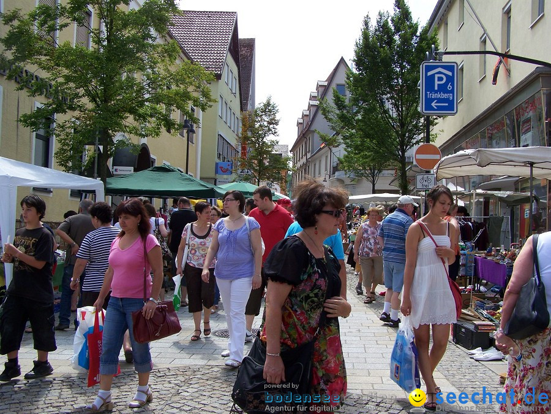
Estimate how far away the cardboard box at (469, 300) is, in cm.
850.0
